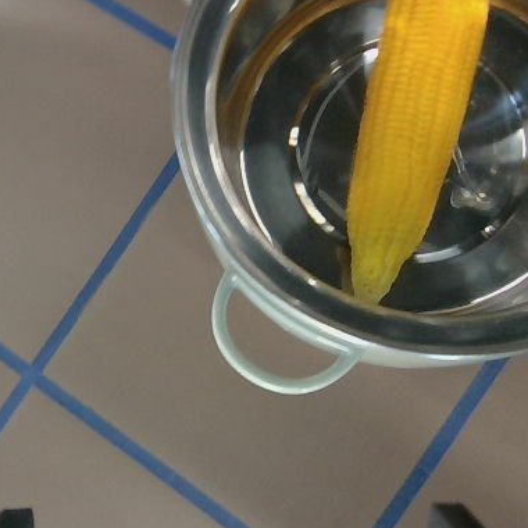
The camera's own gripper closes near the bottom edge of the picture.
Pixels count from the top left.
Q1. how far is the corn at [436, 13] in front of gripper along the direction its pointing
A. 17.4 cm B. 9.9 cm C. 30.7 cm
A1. A

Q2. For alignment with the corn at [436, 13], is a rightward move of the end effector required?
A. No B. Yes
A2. B

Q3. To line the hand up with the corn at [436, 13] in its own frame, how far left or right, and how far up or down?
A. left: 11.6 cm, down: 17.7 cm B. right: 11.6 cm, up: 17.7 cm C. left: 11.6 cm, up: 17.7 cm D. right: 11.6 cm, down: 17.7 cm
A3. B

